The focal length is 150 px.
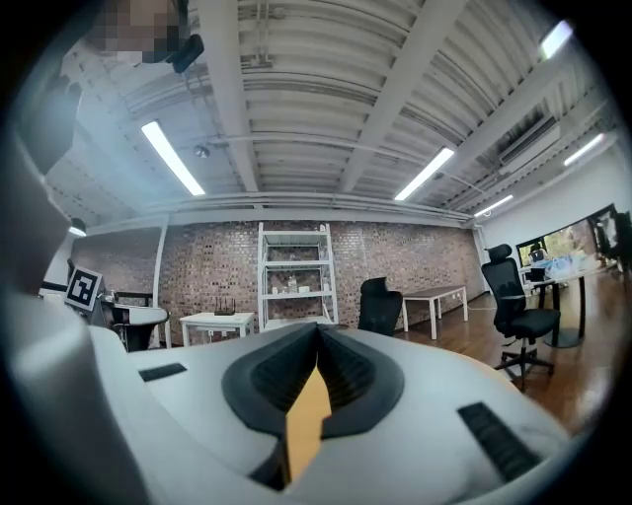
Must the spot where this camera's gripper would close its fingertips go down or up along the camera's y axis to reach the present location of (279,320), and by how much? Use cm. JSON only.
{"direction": "down", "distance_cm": 98.8}

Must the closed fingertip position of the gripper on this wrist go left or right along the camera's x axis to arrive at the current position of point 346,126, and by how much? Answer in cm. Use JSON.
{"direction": "right", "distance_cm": 34.3}

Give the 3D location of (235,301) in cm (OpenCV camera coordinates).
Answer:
(-130.0, 80.8, 210.7)

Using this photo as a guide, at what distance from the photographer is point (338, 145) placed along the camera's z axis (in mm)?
1754

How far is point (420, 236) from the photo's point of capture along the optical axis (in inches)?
118.21

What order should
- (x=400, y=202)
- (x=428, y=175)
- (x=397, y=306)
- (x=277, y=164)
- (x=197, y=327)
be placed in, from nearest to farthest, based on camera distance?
(x=397, y=306) < (x=197, y=327) < (x=428, y=175) < (x=277, y=164) < (x=400, y=202)

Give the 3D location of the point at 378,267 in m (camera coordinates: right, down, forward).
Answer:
(1.117, 0.327, 2.630)

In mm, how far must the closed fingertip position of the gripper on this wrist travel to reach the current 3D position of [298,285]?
2317

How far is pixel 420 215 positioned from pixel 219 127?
4.06 metres

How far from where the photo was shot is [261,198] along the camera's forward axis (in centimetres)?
223.9

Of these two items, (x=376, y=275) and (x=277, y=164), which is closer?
(x=277, y=164)

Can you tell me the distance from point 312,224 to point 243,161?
1531 millimetres

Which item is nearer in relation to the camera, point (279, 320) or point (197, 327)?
point (197, 327)

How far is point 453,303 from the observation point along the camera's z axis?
2671mm

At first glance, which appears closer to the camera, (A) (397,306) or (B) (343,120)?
(A) (397,306)

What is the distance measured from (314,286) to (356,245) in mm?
1081

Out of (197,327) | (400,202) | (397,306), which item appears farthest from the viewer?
(400,202)

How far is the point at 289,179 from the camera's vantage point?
2358mm

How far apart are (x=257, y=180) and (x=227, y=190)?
868mm

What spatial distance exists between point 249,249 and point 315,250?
112.0cm

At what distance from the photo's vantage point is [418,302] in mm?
2579

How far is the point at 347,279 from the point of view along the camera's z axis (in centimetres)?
248.5

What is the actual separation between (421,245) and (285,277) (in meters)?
2.92

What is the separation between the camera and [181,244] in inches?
86.34

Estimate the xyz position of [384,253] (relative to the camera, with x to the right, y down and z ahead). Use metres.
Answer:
(1.279, 0.075, 2.729)

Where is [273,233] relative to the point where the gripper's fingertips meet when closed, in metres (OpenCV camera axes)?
(-0.571, -0.269, 1.752)

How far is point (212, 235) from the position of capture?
7.679ft
